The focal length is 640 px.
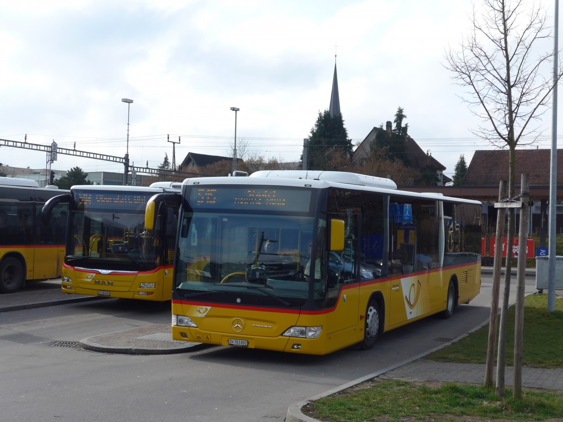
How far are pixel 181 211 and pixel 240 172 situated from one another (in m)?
2.94

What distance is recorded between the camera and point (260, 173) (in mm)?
11594

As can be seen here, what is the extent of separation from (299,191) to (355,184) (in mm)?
2181

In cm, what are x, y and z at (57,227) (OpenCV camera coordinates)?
(-654, 49, 1862)

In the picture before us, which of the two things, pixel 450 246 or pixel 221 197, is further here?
pixel 450 246

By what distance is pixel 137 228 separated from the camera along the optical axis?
48.6 feet

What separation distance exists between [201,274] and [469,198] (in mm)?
39726

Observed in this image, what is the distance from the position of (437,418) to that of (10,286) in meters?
14.2

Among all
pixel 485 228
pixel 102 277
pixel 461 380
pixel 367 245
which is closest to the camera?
pixel 461 380

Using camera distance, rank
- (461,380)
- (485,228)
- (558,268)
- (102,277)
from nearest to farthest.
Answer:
(461,380) → (102,277) → (558,268) → (485,228)

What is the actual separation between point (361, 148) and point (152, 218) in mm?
67168

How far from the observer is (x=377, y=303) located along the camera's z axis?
37.0 ft

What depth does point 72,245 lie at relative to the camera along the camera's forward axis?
49.8 ft

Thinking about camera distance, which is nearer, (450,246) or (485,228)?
(450,246)

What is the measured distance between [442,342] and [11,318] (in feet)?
29.8

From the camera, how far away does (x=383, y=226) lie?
448 inches

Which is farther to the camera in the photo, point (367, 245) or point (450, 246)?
point (450, 246)

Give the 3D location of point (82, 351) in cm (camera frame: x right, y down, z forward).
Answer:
(-323, 229, 1040)

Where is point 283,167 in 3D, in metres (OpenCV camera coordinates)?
(0.23, -4.71, 68.56)

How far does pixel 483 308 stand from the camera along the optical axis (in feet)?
59.9

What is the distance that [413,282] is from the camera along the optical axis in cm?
1289

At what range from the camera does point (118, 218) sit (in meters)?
14.9

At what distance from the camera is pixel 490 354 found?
7266 mm
